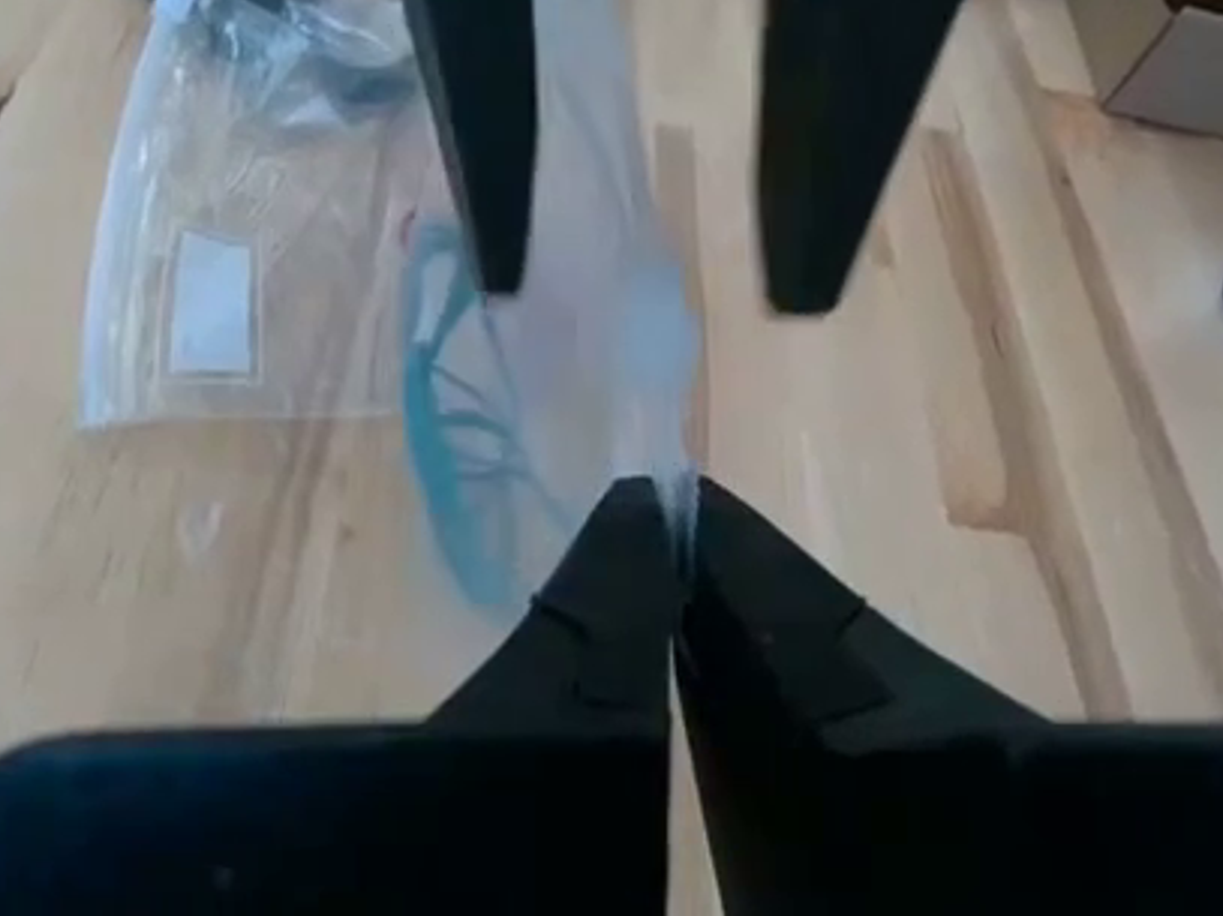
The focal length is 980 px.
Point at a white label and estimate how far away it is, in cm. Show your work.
Pixel: (211, 313)
Edges: (172, 303), (253, 303)
Size in pixels = 253 - 172 = 81 px
Actual size ≈ 2.3 cm
Depth = focal length · actual size / size in pixels = 980 · 2.3 / 81 = 27.8 cm
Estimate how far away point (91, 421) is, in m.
0.26
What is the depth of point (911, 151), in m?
0.39
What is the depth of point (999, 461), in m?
0.31
